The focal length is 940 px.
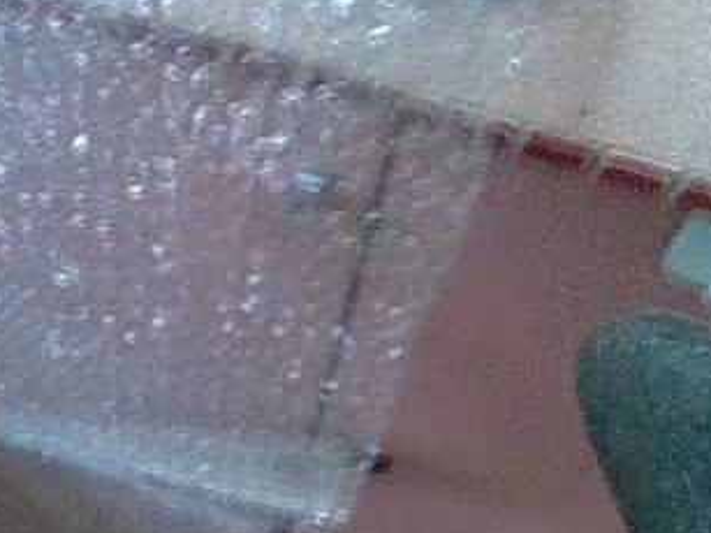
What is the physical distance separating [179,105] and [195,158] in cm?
1.8

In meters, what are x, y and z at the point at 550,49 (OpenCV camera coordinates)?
(0.043, -0.049, 0.217)

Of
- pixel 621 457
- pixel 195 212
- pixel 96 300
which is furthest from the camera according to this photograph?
pixel 96 300

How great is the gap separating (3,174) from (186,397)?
10.9 centimetres

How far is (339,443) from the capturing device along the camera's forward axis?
1.093 ft

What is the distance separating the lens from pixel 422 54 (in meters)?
0.206

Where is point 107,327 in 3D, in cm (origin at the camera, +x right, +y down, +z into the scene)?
(-8.9, 2.2, 32.2)

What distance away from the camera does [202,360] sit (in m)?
0.321

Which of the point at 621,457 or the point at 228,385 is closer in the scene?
the point at 621,457

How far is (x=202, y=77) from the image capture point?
23.3 cm

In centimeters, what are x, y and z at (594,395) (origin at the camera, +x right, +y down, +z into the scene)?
(2.5, 1.4, 10.1)

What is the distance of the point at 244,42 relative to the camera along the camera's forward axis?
217 millimetres

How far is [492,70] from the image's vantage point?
205mm

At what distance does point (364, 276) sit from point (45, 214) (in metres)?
0.105

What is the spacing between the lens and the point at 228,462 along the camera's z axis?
369mm

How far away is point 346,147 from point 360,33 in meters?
0.039

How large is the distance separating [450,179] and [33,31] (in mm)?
115

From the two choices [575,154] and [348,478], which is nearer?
[575,154]

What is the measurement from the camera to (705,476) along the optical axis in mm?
79

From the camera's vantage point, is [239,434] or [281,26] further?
[239,434]

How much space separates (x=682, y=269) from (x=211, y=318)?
14.3 centimetres

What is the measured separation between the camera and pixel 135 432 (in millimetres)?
375

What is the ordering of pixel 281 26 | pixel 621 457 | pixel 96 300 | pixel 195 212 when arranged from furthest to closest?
pixel 96 300 > pixel 195 212 > pixel 281 26 > pixel 621 457
